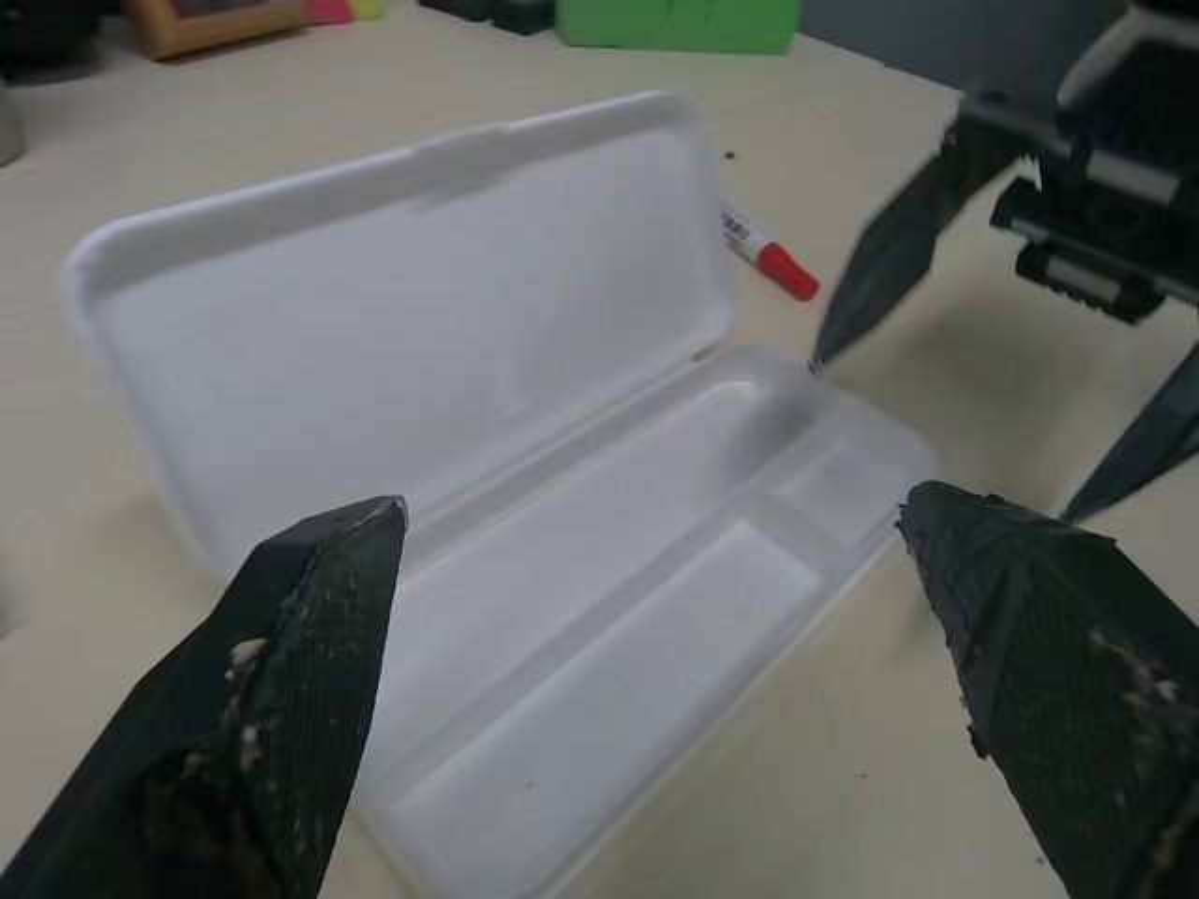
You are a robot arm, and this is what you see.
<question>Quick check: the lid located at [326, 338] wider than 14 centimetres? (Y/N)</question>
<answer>N</answer>
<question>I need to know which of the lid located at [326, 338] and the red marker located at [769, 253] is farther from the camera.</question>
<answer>the red marker</answer>
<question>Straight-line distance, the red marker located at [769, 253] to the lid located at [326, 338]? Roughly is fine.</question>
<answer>21 centimetres</answer>
